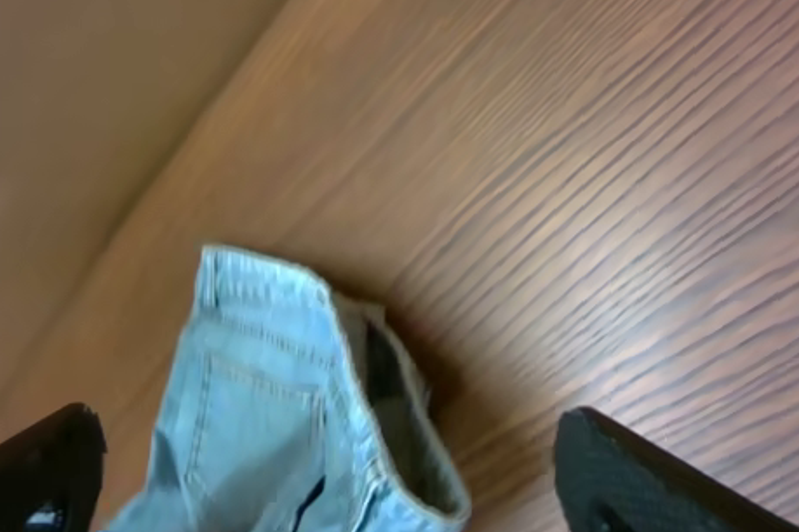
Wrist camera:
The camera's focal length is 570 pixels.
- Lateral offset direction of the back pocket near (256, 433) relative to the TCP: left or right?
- That's left.
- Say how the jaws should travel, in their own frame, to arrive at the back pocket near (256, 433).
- Go 58 mm to the left, 262 mm down and 267 mm forward.
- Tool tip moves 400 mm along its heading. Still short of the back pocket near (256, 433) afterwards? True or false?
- False
